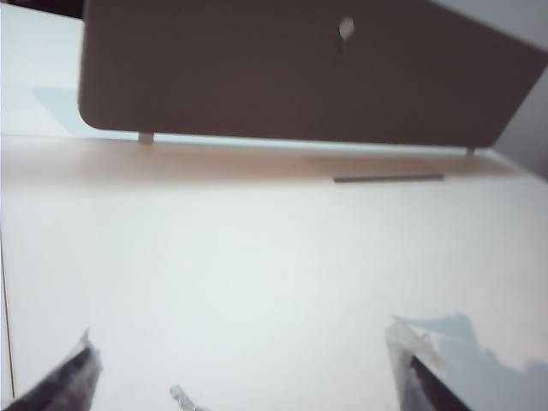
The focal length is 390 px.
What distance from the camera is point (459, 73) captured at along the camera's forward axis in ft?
3.030

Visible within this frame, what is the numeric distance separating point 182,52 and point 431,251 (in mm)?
486

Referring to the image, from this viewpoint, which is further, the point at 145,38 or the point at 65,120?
the point at 65,120

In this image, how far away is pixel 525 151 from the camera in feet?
4.443

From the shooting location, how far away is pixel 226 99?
653mm

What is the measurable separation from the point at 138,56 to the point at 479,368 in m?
0.579

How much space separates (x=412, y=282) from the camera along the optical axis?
0.534 m

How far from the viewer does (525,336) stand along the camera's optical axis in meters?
0.505

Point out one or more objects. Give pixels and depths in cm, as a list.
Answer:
- hook (346, 29): 68.6 cm
- brown panel (299, 76): 69.8 cm

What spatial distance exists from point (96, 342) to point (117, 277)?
7.5 centimetres

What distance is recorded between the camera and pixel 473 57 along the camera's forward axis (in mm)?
911

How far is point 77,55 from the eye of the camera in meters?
0.869

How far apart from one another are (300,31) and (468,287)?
0.478 meters

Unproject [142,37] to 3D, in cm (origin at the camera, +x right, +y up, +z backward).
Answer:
(-18.7, 22.9, -52.8)

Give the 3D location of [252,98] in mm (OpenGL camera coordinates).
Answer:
(-51, 189, -675)

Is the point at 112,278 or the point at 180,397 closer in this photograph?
the point at 180,397

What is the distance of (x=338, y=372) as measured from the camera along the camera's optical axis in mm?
372

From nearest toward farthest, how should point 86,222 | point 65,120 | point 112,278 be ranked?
point 112,278 → point 86,222 → point 65,120
